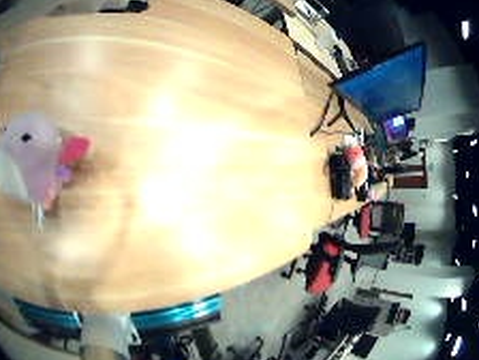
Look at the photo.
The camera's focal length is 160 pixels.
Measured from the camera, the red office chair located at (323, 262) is 818 mm away.
